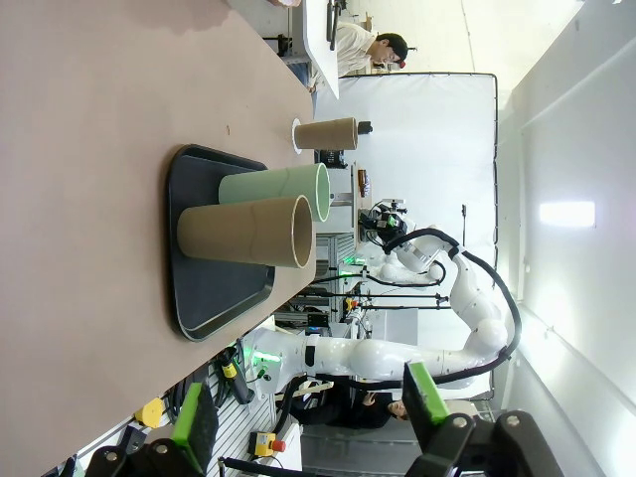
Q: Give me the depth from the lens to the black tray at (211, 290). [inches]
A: approximately 20.1 in
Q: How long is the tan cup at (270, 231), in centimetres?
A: approximately 16.8 cm
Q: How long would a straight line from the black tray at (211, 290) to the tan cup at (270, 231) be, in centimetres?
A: approximately 18.4 cm
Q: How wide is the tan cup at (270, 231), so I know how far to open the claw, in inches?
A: approximately 2.7 in
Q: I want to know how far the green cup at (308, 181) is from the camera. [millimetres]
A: approximately 476 mm
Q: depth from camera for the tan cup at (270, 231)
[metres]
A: approximately 0.381 m
